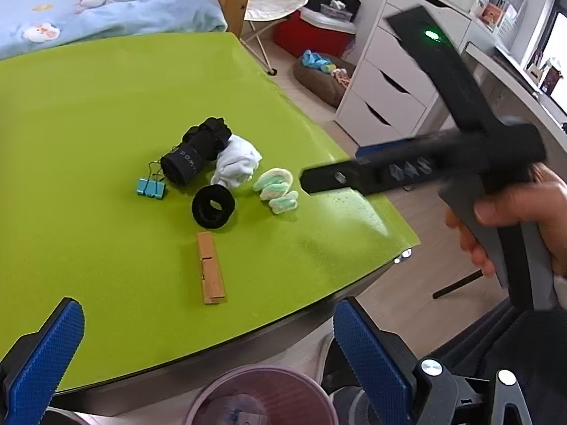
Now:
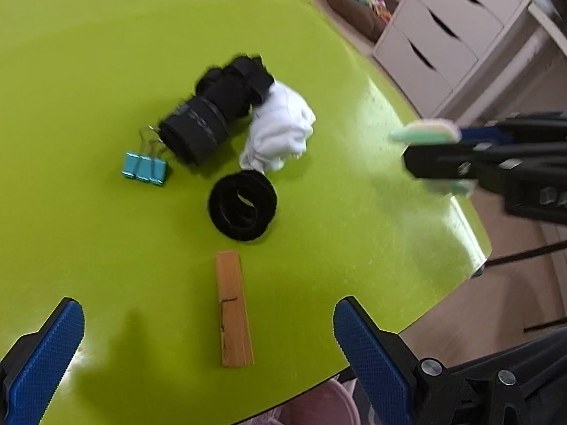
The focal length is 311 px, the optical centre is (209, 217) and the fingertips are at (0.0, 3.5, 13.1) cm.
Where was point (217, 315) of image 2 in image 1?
[199, 270]
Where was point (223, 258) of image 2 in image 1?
[202, 236]
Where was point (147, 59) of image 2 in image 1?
[149, 121]
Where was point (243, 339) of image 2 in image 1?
[218, 283]
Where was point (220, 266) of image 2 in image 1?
[200, 239]
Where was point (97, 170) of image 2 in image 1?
[117, 191]
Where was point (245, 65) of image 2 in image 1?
[213, 123]
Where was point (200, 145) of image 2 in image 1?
[186, 171]
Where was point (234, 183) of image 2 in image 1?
[208, 192]
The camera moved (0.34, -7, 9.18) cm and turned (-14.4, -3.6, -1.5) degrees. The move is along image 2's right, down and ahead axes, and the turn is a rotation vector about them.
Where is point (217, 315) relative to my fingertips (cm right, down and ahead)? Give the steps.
In image 1: (199, 270)
Lens distortion: small
Corrected for the turn = (199, 270) rotated by (14.4, 3.6, 1.5) degrees = (218, 191)
Shift in y = 191 − 315 = -124 px
Pixels from centre = 191 − 217 = -26 px
Depth = (focal length × move down − pixels from centre × move ahead) / shift = (311 × (-7) − (-26) × 9.18) / (-124) = (-2177 − (-238.68)) / (-124) = -1938.32 / (-124) = 15.6 cm
Right of the camera ≈ 0.4 cm
Down from the camera ≈ 5.1 cm
Offset = (right, down, depth) − fingertips = (0.4, 5.1, 15.6) − (0.0, 3.5, 13.1) = (0.4, 1.6, 2.5) cm
Between the fingers? no
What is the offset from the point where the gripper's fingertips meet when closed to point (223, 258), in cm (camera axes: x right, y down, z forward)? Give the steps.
In image 1: (202, 236)
Lens distortion: small
Corrected for the turn = (202, 236) rotated by (14.4, 3.6, 1.5) degrees = (222, 157)
Shift in y = 157 − 258 = -101 px
Pixels from centre = 157 − 217 = -60 px
Depth = (focal length × move down − pixels from centre × move ahead) / shift = (311 × (-7) − (-60) × 9.18) / (-101) = (-2177 − (-550.8)) / (-101) = -1626.2 / (-101) = 16.1 cm
Right of the camera = (x − centre x) × depth / focal length = (223 − 209) × 16.1 / 311 = 0.7 cm
Down from the camera = (y − centre y) × depth / focal length = (258 − 217) × 16.1 / 311 = 2.1 cm
Offset = (right, down, depth) − fingertips = (0.7, 2.1, 16.1) − (0.0, 3.5, 13.1) = (0.7, -1.4, 3.0) cm
Between the fingers? no
